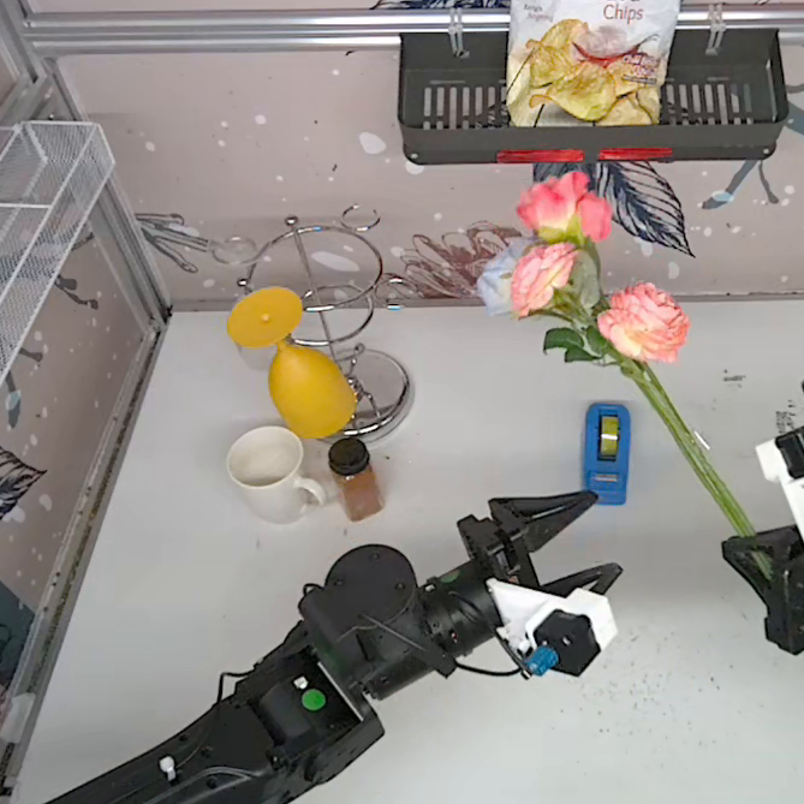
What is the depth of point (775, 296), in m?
1.287
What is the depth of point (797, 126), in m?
1.081
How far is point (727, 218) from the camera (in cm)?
119.3
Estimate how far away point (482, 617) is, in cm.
60.8
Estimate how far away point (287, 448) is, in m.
0.968
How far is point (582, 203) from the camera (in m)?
0.792
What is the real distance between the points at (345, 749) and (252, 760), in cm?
6.0
